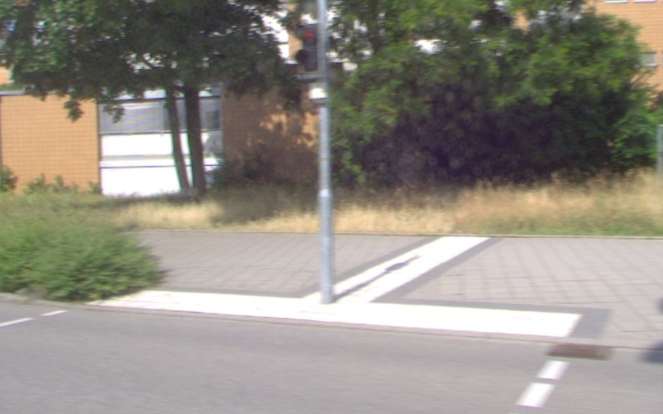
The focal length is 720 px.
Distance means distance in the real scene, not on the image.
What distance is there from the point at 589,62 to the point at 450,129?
10798 millimetres

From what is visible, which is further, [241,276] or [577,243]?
[577,243]

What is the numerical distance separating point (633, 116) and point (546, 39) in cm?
723

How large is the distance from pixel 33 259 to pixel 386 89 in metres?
8.01

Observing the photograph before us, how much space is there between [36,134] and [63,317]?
27.5 m

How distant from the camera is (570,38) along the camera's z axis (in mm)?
16168

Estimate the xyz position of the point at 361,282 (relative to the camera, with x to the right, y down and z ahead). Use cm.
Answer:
(41, 98, 973)

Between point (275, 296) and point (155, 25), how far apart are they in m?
8.75

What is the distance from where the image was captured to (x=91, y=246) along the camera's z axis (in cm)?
980

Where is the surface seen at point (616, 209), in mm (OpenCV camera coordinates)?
(5504, 62, 13397)

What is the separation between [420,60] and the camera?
48.1 feet

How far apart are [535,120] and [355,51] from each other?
29.8ft

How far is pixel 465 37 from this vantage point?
603 inches

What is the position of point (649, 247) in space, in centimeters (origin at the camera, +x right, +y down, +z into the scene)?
(517, 63, 1124)

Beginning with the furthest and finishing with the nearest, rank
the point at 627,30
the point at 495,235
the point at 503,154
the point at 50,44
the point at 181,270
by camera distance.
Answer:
the point at 503,154, the point at 50,44, the point at 627,30, the point at 495,235, the point at 181,270

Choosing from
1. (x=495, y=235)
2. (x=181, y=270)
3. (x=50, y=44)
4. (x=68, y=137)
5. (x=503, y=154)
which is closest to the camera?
(x=181, y=270)

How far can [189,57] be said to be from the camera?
15.1m

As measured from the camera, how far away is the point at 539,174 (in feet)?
80.2

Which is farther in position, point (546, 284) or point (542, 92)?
point (542, 92)

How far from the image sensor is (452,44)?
1470 centimetres

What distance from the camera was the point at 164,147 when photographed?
3260cm

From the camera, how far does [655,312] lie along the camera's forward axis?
286 inches
